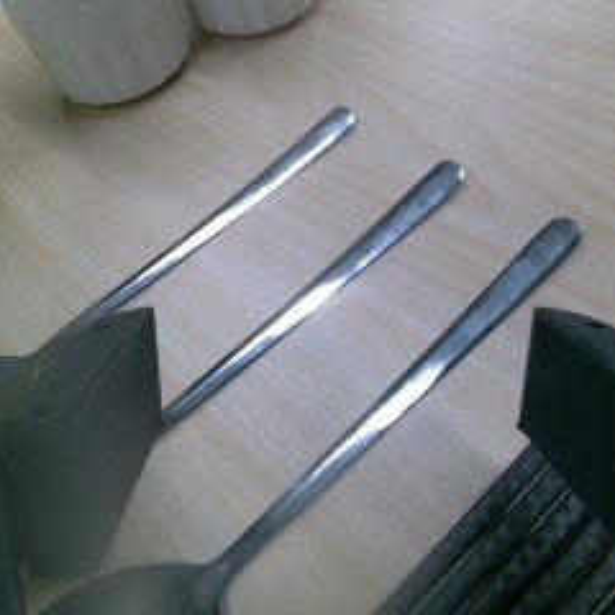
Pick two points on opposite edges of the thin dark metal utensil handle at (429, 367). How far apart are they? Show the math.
True span: about 13.4 cm
Opposite edges: (221, 577), (574, 223)
Span in pixels = sqrt((574 - 221)^2 + (577 - 223)^2) = 500 px
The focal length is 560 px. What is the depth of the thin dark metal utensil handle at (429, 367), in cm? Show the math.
Depth = focal length * true span / span in pixels = 560 * 13.4 / 500 = 15.0 cm
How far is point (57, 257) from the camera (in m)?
0.189
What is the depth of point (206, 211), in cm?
18.8
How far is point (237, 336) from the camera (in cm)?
16.1
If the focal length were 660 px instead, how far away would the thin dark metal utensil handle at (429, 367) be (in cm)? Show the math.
Depth = focal length * true span / span in pixels = 660 * 13.4 / 500 = 17.7 cm
